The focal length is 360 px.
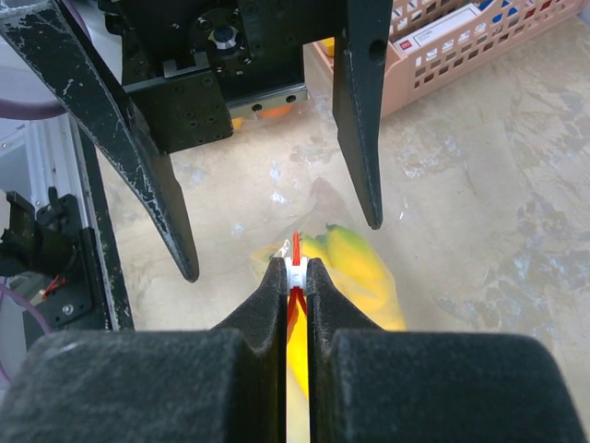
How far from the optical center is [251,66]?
0.18m

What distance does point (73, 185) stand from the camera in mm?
585

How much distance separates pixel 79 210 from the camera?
56.3 centimetres

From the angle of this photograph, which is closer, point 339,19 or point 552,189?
point 339,19

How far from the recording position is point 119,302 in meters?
0.51

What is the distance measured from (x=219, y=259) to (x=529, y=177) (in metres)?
0.39

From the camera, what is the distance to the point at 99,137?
143 mm

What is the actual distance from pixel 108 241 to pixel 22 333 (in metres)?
0.17

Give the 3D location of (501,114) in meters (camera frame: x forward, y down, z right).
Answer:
(0.447, -0.139, 0.250)

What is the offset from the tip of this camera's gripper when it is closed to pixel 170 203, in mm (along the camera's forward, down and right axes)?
(16, -26, -59)

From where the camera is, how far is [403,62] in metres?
0.41

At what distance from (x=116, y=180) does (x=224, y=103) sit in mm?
462

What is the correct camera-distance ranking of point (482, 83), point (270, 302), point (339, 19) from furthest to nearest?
point (482, 83)
point (339, 19)
point (270, 302)

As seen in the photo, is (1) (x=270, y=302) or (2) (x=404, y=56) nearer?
(1) (x=270, y=302)

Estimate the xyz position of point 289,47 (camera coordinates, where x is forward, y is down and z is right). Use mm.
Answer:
(166, -82, -6)

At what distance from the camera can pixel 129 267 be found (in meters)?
0.51

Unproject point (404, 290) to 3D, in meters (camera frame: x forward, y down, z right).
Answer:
(0.413, 0.073, 0.118)

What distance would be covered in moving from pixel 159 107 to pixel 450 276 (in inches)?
13.73

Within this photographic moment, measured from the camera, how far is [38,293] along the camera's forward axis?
1.718ft

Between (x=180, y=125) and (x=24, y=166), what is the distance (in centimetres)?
61.0

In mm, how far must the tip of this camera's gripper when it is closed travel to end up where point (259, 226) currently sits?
338

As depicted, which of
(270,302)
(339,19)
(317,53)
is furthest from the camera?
(317,53)

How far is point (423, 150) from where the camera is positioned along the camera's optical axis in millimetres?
458

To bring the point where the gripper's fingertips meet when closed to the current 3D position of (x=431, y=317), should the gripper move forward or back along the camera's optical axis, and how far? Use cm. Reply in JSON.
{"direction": "forward", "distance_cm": 24.7}

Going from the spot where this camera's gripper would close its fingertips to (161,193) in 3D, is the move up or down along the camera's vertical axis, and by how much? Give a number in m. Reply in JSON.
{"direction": "up", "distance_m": 0.030}

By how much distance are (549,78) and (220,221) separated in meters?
0.46

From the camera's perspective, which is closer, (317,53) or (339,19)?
(339,19)
